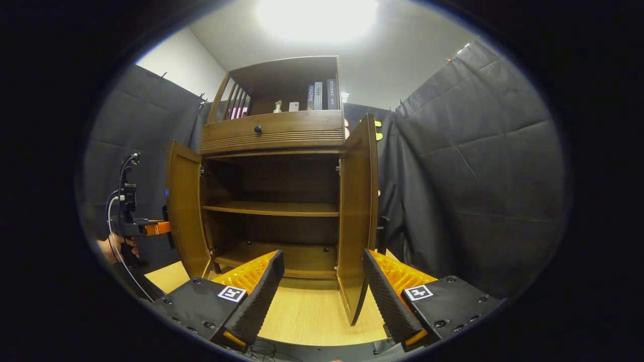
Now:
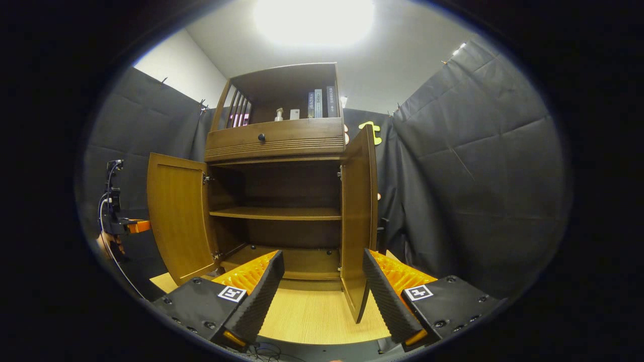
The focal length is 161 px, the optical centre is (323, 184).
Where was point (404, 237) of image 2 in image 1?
[403, 235]
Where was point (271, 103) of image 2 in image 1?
[270, 96]
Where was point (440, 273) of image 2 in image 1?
[440, 273]
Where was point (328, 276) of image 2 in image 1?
[324, 275]
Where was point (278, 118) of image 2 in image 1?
[277, 111]
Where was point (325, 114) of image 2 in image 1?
[324, 107]
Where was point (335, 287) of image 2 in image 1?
[331, 286]
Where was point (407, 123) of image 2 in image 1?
[409, 120]
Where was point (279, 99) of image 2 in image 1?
[278, 92]
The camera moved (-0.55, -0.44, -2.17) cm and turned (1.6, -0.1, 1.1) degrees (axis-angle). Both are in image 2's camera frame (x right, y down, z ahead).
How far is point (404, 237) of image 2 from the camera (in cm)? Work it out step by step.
In image 1: (403, 235)
Lens distortion: too large to triangulate
Estimated depth ≈ 95.6 cm
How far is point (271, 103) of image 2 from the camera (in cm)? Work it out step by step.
In image 1: (270, 96)
Lens distortion: too large to triangulate
Estimated depth ≈ 80.7 cm
